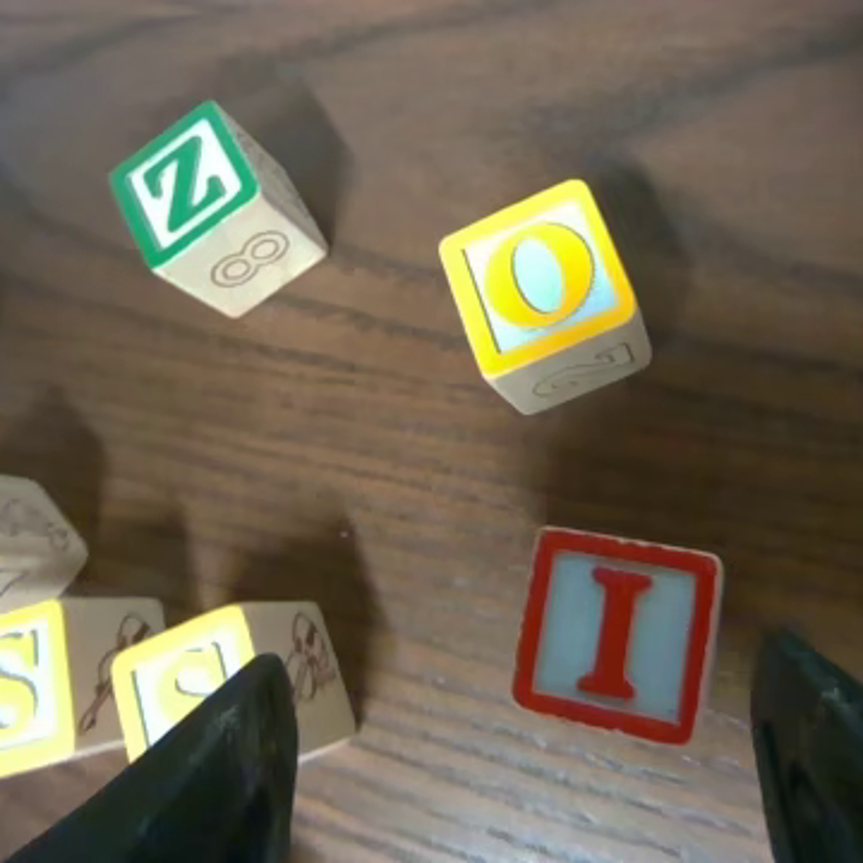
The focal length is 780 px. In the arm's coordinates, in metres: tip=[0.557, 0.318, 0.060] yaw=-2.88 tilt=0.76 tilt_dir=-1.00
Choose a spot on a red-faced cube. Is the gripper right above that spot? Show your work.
Red-faced cube: pixel (617, 636)
Spot straight below the gripper: (550, 701)
Error right in the picture ≈ 0.011 m
Error up in the picture ≈ 0.010 m
Picture right, in the arm's axes = (cos(yaw), sin(yaw)) = (cos(-2.88), sin(-2.88)) = (-0.966, -0.259)
Picture up, in the arm's axes = (-sin(yaw), cos(yaw)) = (0.259, -0.966)
Move = error right * picture right + error up * picture up = 0.011 * (-0.966, -0.259) + 0.010 * (0.259, -0.966) = (-0.008, -0.013) m
Target = tip + move = (0.557, 0.318) + (-0.008, -0.013) = (0.549, 0.305) m
Distance to move = sqrt((-0.008)^2 + (-0.013)^2) = 0.015 m
Lined up (within 0.02 m)? 0.015 < 0.02, so yes
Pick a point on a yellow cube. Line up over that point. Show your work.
Yellow cube: pixel (32, 717)
Spot straight below the gripper: (550, 701)
Error right in the picture ≈ -0.101 m
Error up in the picture ≈ -0.006 m
Picture right, in the arm's axes = (cos(yaw), sin(yaw)) = (cos(-2.88), sin(-2.88)) = (-0.966, -0.259)
Picture up, in the arm's axes = (-sin(yaw), cos(yaw)) = (0.259, -0.966)
Move = error right * picture right + error up * picture up = -0.101 * (-0.966, -0.259) + (-0.006) * (0.259, -0.966) = (0.096, 0.032) m
Target = tip + move = (0.557, 0.318) + (0.096, 0.032) = (0.653, 0.350) m
Distance to move = sqrt(0.096^2 + 0.032^2) = 0.101 m
Lined up before the move (within 0.02 m)? 0.101 >= 0.02, so no
